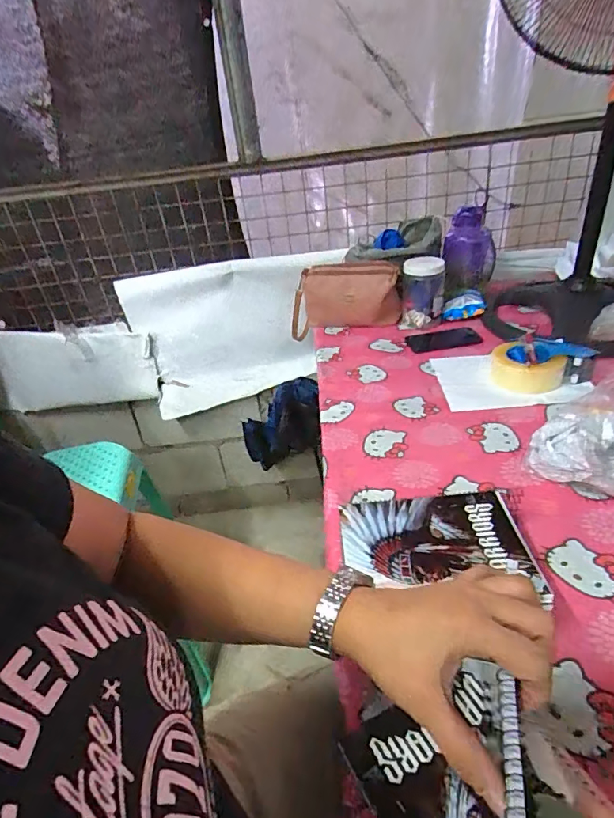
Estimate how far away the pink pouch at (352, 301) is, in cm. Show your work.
Edge pixels: (292, 309), (400, 299)
True size ≈ 28.2 cm
Size in pixels = √((400 - 292)² + (309 - 299)²) = 108 px
Focal length ≈ 450 px
Depth = focal length × true size / size in pixels = 450 × 28.2 / 108 = 117.5 cm
